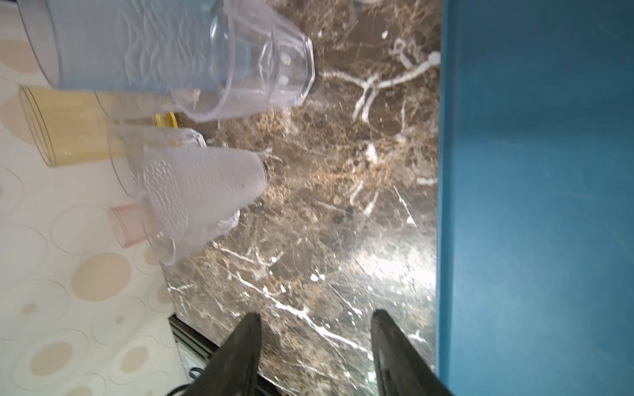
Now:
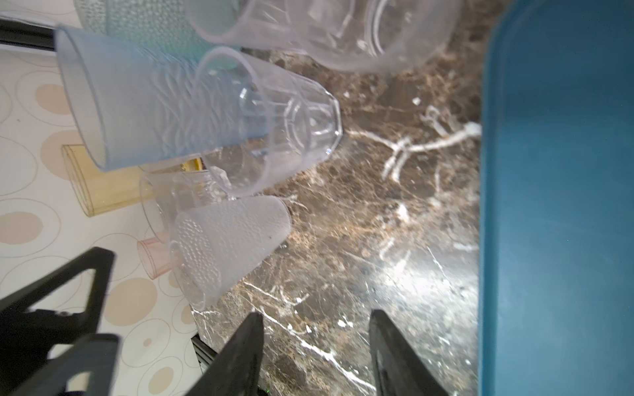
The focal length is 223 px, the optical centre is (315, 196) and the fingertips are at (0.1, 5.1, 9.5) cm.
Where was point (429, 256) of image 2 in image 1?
[395, 195]
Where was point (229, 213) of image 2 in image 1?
[201, 156]
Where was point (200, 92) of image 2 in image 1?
[166, 14]
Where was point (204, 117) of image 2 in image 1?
[171, 44]
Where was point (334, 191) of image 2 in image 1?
[307, 139]
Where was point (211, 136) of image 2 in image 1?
[180, 69]
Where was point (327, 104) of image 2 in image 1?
[300, 42]
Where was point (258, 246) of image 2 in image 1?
[229, 191]
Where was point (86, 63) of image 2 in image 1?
out of view
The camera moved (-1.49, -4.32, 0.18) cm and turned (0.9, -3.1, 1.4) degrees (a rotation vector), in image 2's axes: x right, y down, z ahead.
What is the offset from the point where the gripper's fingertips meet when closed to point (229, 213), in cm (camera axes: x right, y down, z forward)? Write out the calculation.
In image 1: (201, 156)
Lens distortion: small, but non-square pixels can throw off triangulation
Depth by eye ≈ 20.4 cm
Right of the camera ≈ -7.9 cm
Down from the camera ≈ 1.4 cm
Offset = (right, down, depth) − fingertips = (-7.9, 1.4, 20.4) − (0.1, 5.1, 9.5) = (-8.0, -3.7, 10.9) cm
Between the fingers? no
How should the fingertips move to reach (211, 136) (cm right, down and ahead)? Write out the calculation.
In image 1: (180, 69)
Lens distortion: small, but non-square pixels can throw off triangulation
Depth by eye ≈ 19.0 cm
Right of the camera ≈ -8.9 cm
Down from the camera ≈ -4.8 cm
Offset = (right, down, depth) − fingertips = (-8.9, -4.8, 19.0) − (0.1, 5.1, 9.5) = (-9.0, -9.9, 9.5) cm
Between the fingers? no
